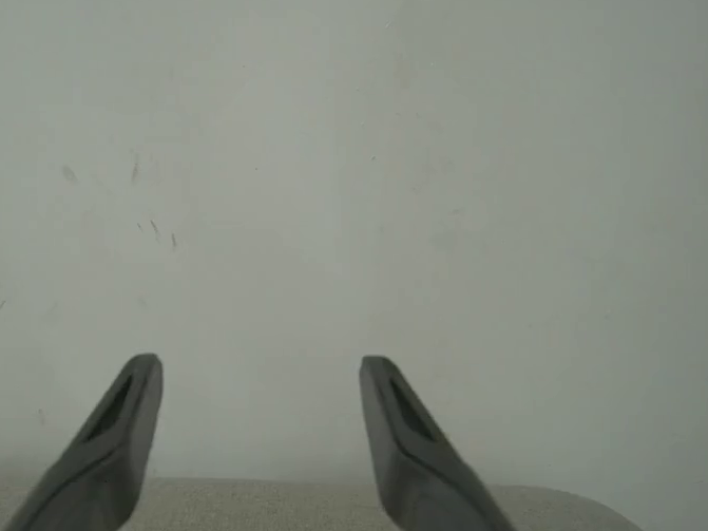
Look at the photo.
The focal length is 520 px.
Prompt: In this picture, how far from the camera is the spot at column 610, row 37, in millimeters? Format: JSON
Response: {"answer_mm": 523}

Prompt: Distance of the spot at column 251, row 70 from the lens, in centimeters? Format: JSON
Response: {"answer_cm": 47.6}

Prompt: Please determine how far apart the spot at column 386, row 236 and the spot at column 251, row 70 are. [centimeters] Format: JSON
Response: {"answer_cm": 20.3}

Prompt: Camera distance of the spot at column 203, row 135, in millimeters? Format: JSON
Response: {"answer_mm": 481}

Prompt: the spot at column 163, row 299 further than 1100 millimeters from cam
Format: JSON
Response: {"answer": false}

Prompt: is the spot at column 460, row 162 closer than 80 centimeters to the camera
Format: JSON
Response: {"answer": true}

